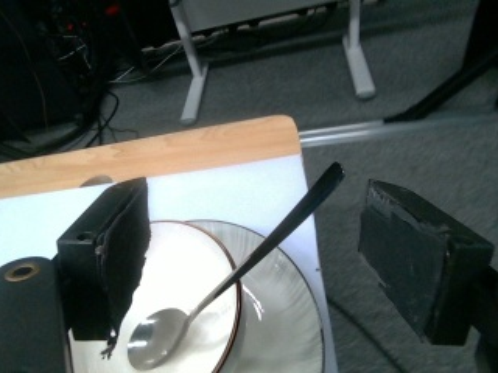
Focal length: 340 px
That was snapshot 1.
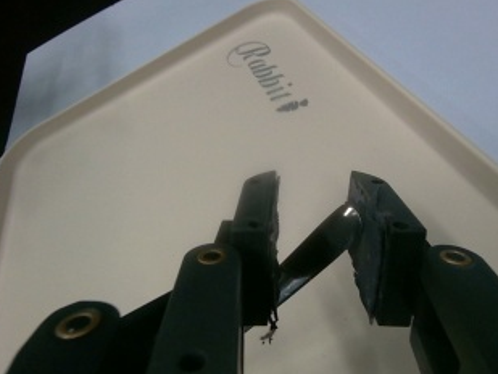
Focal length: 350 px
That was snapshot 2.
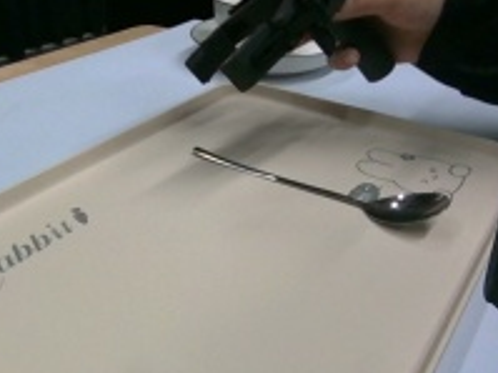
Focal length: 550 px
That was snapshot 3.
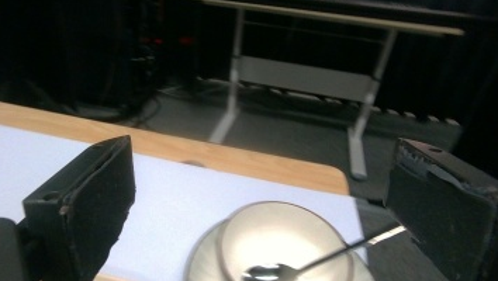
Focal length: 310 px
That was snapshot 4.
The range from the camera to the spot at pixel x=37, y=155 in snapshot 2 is 11.8 inches.
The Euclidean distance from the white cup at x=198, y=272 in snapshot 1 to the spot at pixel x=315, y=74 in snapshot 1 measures 59.1 inches.
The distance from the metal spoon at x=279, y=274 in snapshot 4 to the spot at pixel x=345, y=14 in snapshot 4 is 37.4 inches.
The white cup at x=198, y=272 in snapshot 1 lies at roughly 8.5 inches from the camera.
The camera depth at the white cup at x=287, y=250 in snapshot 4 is 12.0 inches.
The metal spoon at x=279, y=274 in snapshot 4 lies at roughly 11.2 inches from the camera.
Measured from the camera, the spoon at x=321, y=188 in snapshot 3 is 15.2 inches away.
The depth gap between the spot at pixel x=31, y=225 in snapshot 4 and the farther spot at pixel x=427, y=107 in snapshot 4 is 80.3 inches.
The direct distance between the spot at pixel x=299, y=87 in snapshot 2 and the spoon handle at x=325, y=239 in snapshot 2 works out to 5.8 inches.
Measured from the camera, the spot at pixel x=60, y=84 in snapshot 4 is 56.9 inches away.
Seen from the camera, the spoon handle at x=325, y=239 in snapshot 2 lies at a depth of 3.7 inches.
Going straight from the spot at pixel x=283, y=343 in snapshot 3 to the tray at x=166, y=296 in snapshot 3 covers 2.6 inches.
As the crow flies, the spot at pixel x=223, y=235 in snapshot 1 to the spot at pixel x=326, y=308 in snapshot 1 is 3.5 inches.
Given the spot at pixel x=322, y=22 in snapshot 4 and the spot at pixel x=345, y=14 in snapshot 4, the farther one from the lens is the spot at pixel x=322, y=22 in snapshot 4.
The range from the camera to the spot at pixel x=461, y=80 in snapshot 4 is 77.3 inches.
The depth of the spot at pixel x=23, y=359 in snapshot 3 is 9.4 inches.
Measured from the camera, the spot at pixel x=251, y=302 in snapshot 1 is 9.3 inches away.
